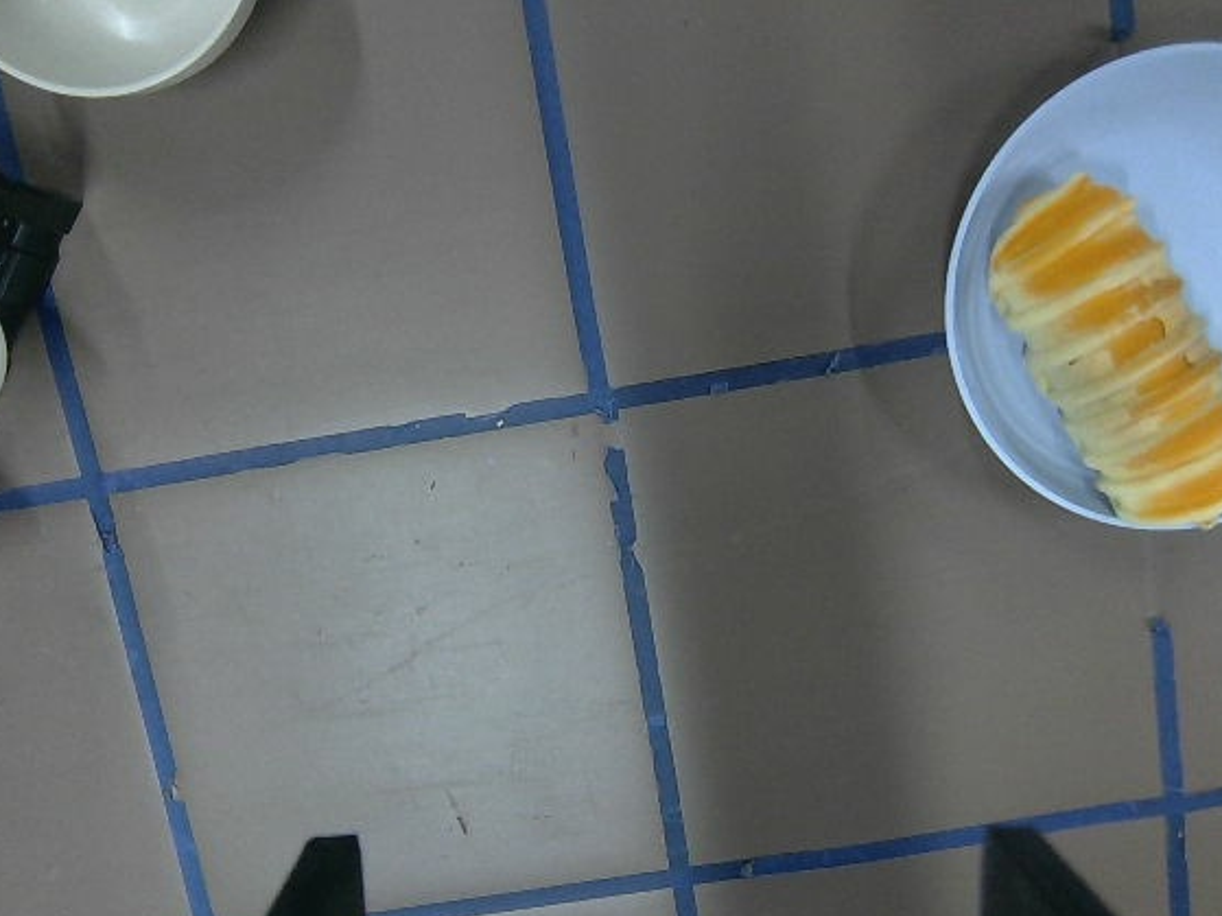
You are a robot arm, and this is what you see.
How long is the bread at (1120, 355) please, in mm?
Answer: approximately 149 mm
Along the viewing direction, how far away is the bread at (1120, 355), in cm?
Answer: approximately 40.5 cm
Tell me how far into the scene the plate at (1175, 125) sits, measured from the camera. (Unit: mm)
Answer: approximately 430 mm
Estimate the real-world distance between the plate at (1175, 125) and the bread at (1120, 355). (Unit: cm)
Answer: approximately 11.1 cm
